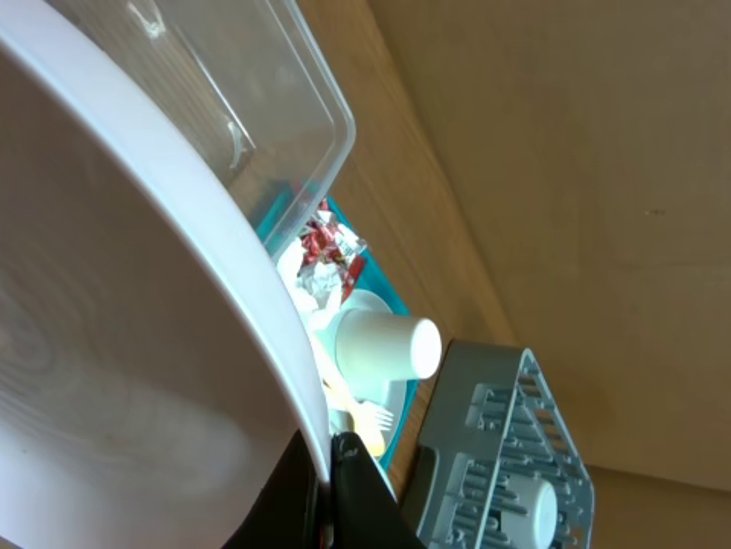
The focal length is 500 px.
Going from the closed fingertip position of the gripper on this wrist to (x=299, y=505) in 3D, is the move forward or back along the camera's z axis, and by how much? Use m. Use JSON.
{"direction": "back", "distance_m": 0.031}

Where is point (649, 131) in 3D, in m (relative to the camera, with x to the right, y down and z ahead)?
(0.313, -0.158, 0.572)

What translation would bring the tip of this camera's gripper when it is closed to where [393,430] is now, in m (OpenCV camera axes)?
(0.039, 0.138, 0.454)

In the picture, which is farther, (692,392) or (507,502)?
(692,392)

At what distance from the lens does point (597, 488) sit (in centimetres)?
119.6

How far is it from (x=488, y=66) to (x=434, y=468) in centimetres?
47.8

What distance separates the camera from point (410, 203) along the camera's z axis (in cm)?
64.3

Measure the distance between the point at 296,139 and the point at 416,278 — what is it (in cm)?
29.6

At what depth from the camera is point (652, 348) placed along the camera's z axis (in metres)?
0.835

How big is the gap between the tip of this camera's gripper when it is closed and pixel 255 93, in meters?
0.353

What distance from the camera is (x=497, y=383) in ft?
2.126

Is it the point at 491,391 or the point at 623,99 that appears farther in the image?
the point at 491,391

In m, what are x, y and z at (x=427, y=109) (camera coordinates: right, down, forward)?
(0.079, -0.217, 0.658)

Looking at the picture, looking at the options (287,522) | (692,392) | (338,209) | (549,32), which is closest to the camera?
(287,522)

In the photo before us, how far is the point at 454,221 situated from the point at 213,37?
0.465m

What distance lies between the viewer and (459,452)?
60.5 cm

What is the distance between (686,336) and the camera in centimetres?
78.4

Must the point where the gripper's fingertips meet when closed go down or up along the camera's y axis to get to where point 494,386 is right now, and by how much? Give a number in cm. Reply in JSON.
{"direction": "down", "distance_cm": 10.9}

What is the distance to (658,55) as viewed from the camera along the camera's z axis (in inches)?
20.17

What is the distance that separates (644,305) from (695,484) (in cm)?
59.6

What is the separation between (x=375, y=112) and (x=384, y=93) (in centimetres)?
3.4

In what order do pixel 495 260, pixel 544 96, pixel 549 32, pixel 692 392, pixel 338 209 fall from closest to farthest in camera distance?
pixel 338 209, pixel 549 32, pixel 544 96, pixel 495 260, pixel 692 392

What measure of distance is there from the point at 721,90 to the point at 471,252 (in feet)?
1.190

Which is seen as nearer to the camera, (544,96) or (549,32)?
(549,32)

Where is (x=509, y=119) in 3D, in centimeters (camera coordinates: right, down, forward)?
(17.6, -19.1, 62.6)

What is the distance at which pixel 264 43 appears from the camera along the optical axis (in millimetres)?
349

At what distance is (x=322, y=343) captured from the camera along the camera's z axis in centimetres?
47.8
